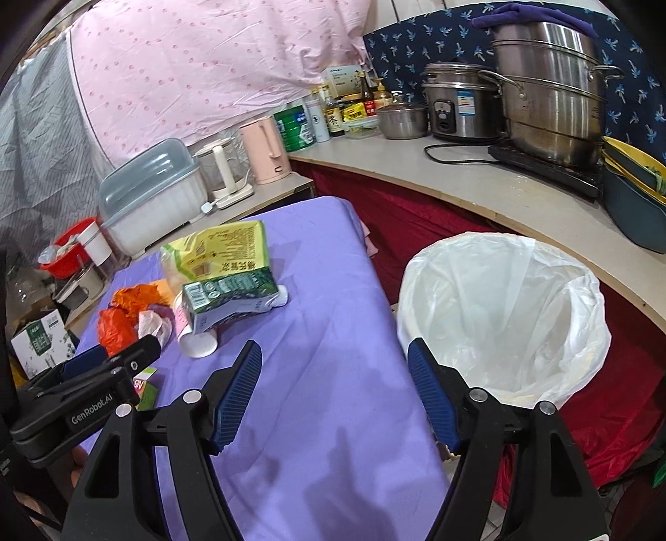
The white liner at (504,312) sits 14 in from the camera.
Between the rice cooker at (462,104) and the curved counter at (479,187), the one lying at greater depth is the rice cooker.
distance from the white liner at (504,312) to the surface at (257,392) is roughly 15 in
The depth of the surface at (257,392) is 10 in.
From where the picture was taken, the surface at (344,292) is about 13 in away.
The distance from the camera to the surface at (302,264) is 16 in.
